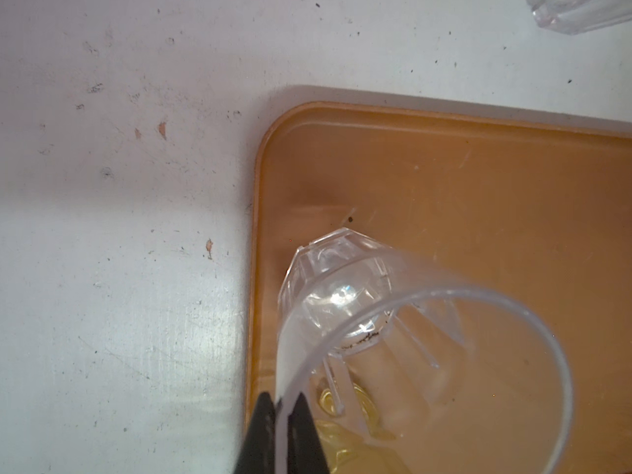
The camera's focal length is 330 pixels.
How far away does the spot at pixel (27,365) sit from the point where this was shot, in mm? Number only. 161
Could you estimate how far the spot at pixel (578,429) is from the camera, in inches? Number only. 11.8
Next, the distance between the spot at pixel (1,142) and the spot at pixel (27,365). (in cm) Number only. 10.8
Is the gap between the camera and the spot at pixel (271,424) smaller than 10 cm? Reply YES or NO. YES
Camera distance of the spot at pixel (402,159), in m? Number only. 0.204
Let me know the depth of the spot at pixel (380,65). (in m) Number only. 0.193
